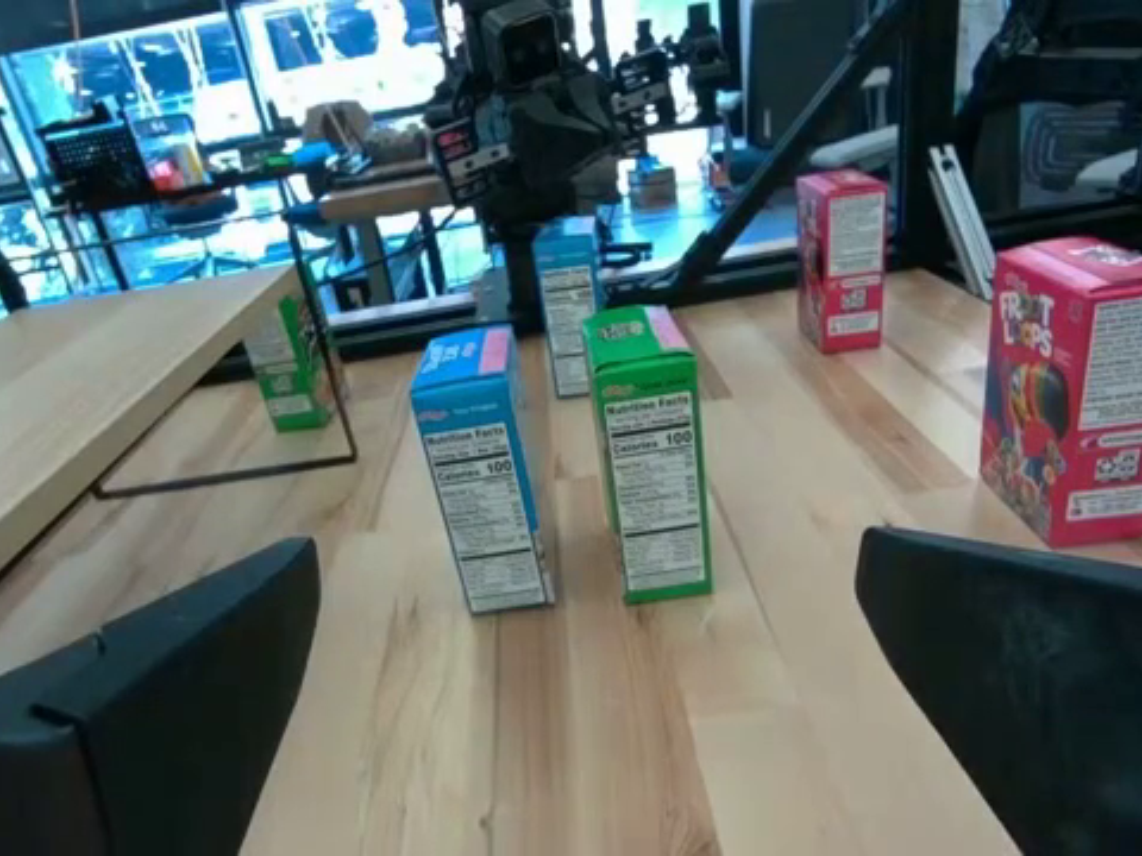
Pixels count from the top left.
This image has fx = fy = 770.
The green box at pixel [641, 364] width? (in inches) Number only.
1.7
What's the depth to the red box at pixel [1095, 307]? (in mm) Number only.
310
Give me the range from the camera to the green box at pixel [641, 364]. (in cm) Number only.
32.5
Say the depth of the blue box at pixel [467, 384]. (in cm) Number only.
33.8
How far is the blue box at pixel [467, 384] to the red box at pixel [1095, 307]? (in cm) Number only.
26.0
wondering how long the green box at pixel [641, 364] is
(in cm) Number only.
14.1
